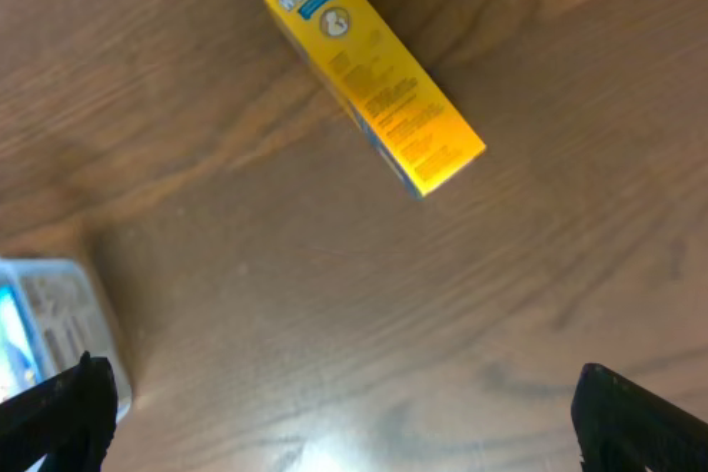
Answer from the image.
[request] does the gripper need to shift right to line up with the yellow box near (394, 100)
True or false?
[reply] True
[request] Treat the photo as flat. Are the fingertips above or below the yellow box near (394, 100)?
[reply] Below
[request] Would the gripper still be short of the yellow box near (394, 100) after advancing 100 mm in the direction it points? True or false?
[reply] True
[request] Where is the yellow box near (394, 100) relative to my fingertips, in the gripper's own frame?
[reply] 25 mm to the right; 32 mm up; 172 mm forward
